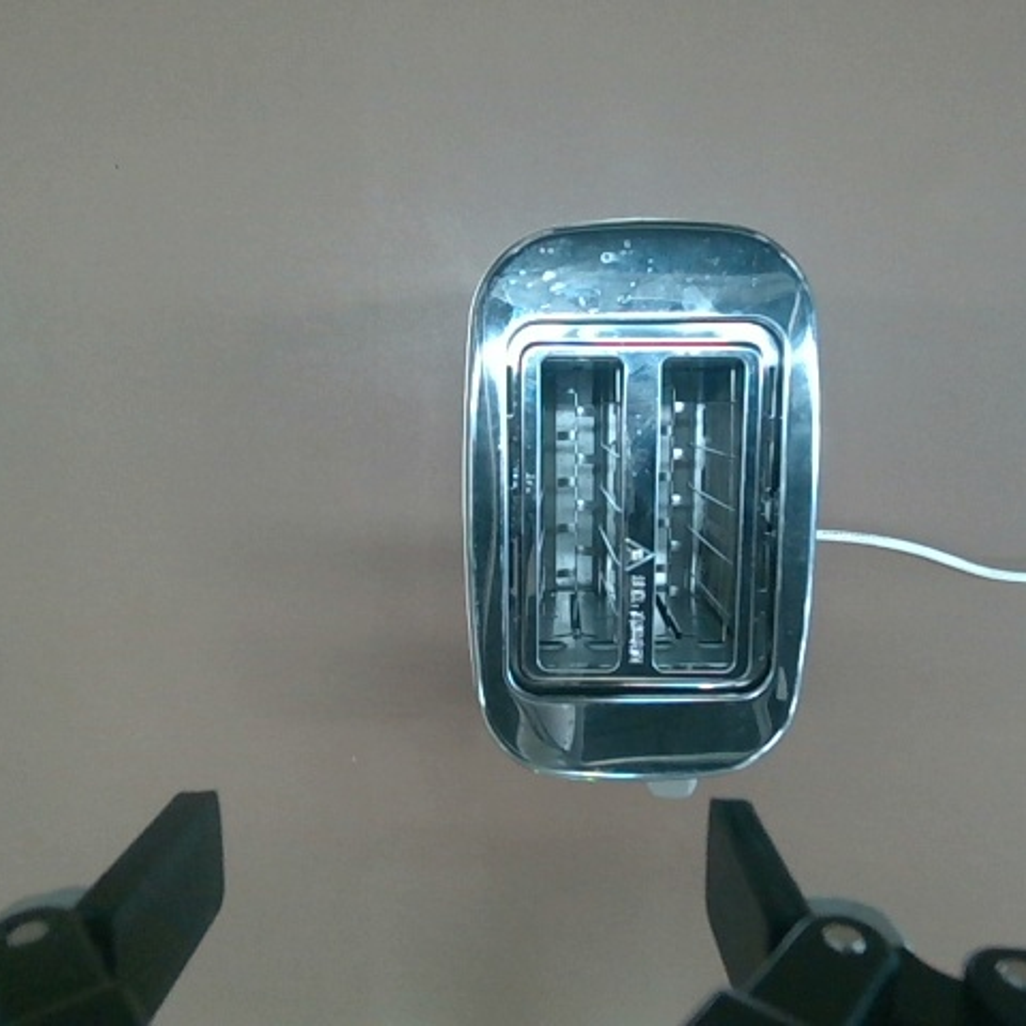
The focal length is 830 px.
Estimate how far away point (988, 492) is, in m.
0.537
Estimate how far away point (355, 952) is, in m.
0.590
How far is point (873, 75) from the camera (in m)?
0.505
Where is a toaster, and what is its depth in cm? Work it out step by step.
Position in the image: (640, 524)
Edge pixels: (643, 221), (643, 779)
Size in the image = 779 - 221 = 558 px
Physical size ≈ 24.7 cm
Distance from the camera = focal length · physical size / size in the image = 830 · 24.7 / 558 = 36.7 cm
